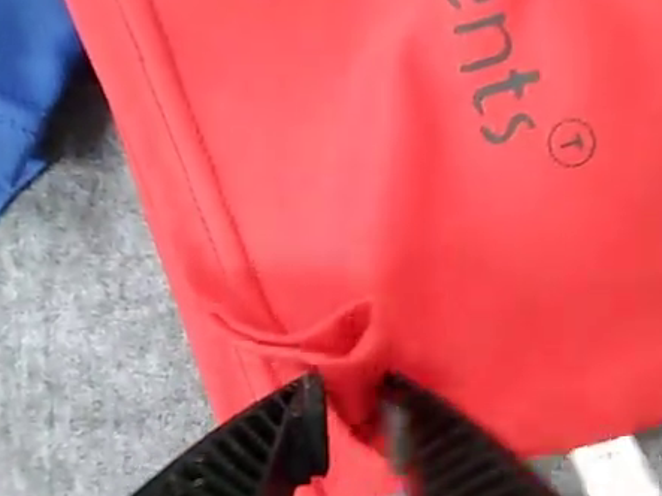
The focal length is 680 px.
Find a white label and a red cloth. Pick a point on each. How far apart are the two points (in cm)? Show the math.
White label: pixel (613, 468), depth ~ 16.6 cm
Red cloth: pixel (532, 172), depth ~ 15.1 cm
Difference in the image plane ~ 7.4 cm
Depth difference = 16.6 - 15.1 = 1.5 cm
Total distance = sqrt(difference in the image plane**2 + depth difference**2) = sqrt(7.4**2 + 1.5**2) = 7.6 cm
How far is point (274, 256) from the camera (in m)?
0.159
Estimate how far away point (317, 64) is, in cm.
15.6
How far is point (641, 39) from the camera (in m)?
0.147
